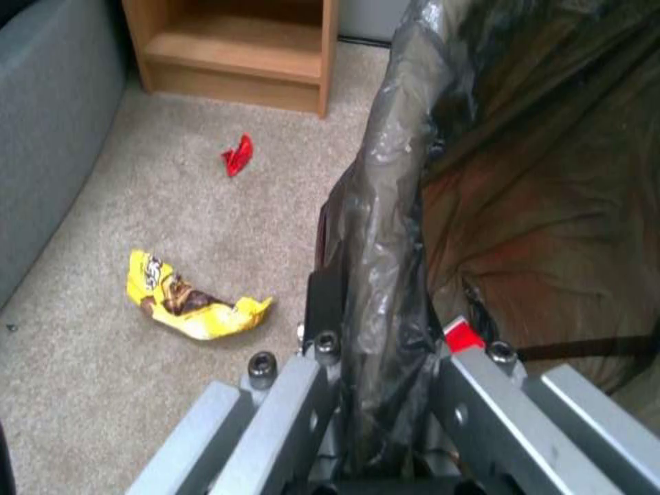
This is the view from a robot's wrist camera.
What distance separates the yellow wrapper at (185, 299) from the camera?
1. 42.4 centimetres
2. 27.3 centimetres
3. 17.6 centimetres
Answer:
1
In this picture, how far from the camera is the red scrap at (238, 155)?
1. 63.7 centimetres
2. 43.5 centimetres
Answer:
1
Camera-wise, point (180, 289) or point (155, 128), which is closer?
1. point (180, 289)
2. point (155, 128)
Answer:
1
Measure the straight-line distance from the yellow wrapper at (185, 299) to the red scrap at (238, 155).
1. 10.2 centimetres
2. 6.2 centimetres
3. 28.1 centimetres
4. 16.9 centimetres
Answer:
3
Which object lies further away from the lens, point (180, 146) or point (104, 231)?
1. point (180, 146)
2. point (104, 231)
Answer:
1
Which is farther out, point (39, 368) or point (87, 157)?
1. point (39, 368)
2. point (87, 157)
Answer:
2
